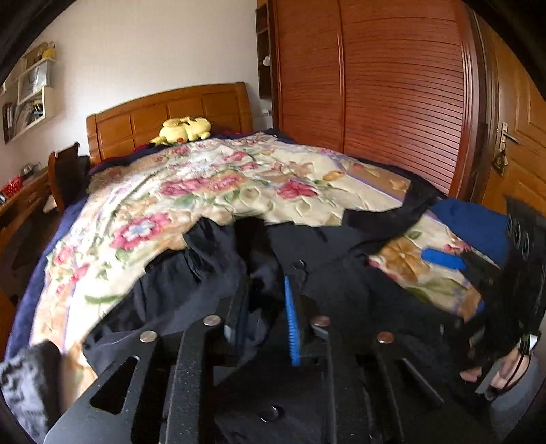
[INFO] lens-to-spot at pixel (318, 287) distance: 34.4 cm
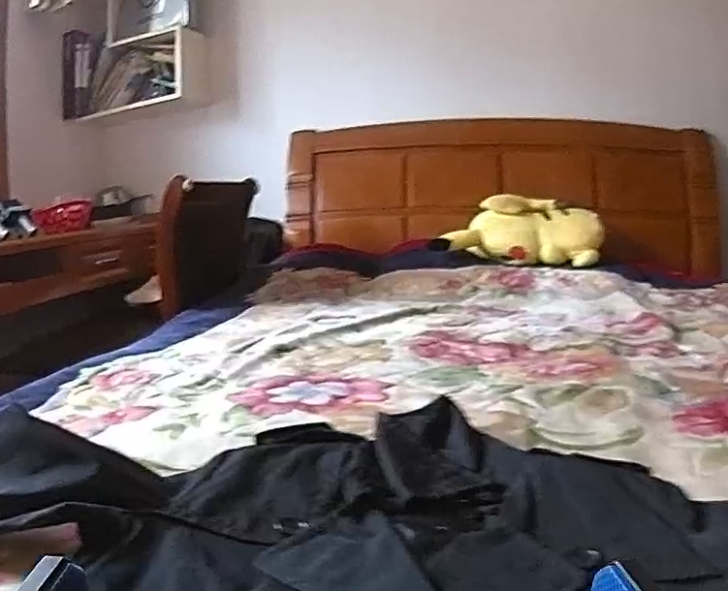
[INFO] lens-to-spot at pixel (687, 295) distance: 138.1 cm
